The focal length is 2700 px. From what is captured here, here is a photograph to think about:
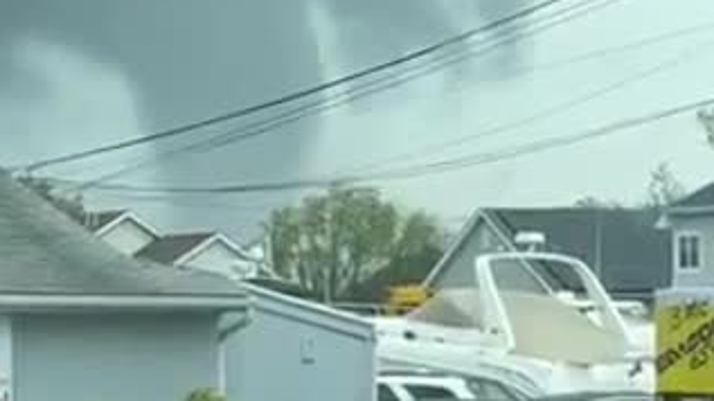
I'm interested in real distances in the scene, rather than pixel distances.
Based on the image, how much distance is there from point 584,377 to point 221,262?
29518 millimetres

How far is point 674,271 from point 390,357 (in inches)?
1629

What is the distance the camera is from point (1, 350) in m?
23.9

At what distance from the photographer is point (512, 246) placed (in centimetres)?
7498

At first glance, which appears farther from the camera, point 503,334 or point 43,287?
point 503,334

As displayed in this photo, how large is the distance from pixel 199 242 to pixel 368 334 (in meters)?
45.6

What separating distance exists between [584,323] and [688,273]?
32.6 metres

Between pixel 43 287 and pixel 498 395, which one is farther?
pixel 498 395

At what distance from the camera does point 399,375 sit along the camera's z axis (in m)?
33.0

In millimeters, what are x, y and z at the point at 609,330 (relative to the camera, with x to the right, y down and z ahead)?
(3671, 1883, 39378)

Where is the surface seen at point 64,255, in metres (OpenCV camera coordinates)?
(-2.68, 0.51, 24.71)

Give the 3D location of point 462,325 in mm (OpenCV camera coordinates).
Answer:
(1568, 1851, 40080)

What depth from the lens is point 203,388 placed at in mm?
24327

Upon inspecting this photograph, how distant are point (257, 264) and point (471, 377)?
3835 cm

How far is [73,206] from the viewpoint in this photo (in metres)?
71.1

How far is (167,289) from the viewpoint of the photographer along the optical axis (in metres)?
24.3

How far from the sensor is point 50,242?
25030 mm

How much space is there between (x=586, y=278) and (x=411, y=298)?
12.2 meters

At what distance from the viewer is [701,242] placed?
69.8 metres

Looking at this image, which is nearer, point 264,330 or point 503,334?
point 264,330

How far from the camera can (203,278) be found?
25.1 m
